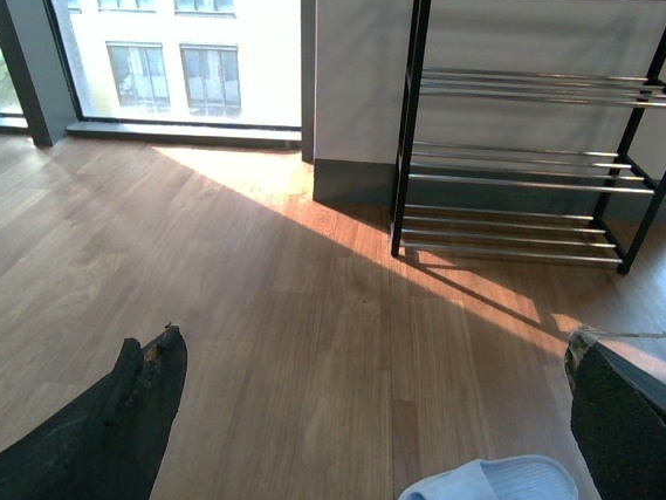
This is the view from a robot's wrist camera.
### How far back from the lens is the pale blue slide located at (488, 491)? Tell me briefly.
Around 21.3 inches.

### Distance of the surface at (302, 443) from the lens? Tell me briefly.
About 25.1 inches.

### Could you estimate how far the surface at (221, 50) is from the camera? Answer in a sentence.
I'd estimate 63.7 inches.

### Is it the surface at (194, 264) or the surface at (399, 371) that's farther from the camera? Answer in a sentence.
The surface at (194, 264) sits farther back.

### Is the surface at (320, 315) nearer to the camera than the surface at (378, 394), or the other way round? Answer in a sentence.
The nearer one is the surface at (378, 394).

